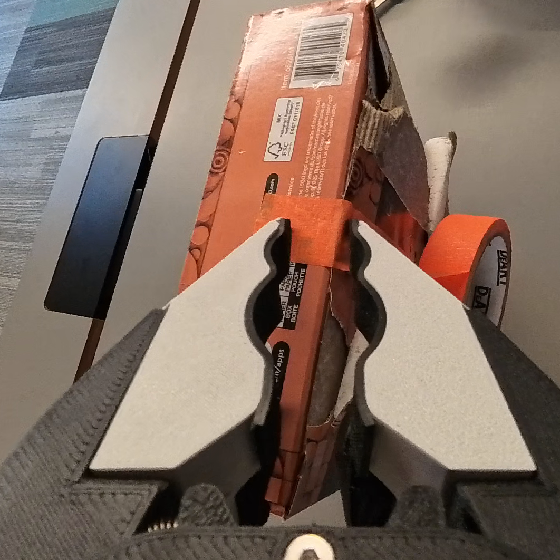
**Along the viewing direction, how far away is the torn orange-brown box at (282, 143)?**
6.5 inches

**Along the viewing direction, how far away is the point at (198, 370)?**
3.3 inches

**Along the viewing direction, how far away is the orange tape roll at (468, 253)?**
7.7 inches

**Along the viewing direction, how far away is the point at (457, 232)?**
8.1 inches

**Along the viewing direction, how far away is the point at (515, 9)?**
16.0 inches

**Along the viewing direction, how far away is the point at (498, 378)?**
3.0 inches

